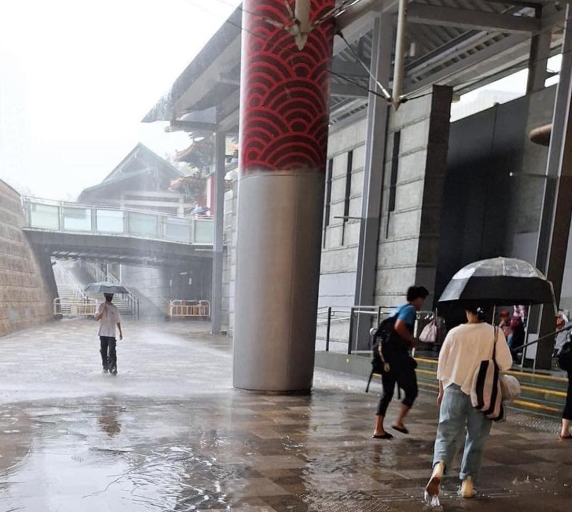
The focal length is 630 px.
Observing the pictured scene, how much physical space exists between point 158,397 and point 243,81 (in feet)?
14.7

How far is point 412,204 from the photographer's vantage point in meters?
13.2

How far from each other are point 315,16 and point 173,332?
18.8 m

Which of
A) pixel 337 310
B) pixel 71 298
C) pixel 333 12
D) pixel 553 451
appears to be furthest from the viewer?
pixel 71 298

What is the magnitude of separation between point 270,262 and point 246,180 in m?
1.20

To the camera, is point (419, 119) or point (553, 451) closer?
point (553, 451)

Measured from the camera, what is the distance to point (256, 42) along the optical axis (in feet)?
27.9

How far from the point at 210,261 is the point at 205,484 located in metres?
27.6

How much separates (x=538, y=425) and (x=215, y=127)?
18982 mm

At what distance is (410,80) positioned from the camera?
18.9 meters

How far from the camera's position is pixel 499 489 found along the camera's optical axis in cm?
454

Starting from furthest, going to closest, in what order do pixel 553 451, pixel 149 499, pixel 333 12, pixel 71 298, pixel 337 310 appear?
1. pixel 71 298
2. pixel 337 310
3. pixel 333 12
4. pixel 553 451
5. pixel 149 499

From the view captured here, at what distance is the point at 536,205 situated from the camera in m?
14.0

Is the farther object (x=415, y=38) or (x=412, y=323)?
(x=415, y=38)

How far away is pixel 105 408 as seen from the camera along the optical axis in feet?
23.3

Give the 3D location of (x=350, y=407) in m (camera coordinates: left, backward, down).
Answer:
(-0.82, -7.96, 1.92)

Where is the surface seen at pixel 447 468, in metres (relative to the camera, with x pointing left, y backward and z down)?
(-1.08, -4.18, 1.42)

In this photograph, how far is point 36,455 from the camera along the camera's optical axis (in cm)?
495

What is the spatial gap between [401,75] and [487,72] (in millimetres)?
12254

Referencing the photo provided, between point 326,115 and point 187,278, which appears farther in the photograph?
point 187,278

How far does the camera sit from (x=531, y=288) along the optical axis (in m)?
5.08

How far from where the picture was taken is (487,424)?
13.9 feet

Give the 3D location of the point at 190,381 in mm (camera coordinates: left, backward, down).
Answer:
(1608, -10530, 2095)
